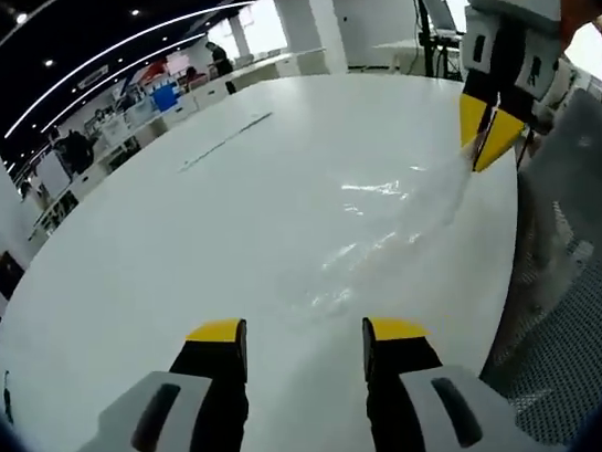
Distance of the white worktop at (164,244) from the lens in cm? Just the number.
29.6

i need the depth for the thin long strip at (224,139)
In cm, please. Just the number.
52.4

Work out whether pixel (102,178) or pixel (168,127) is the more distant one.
pixel (168,127)

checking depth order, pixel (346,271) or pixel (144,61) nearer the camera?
pixel (346,271)

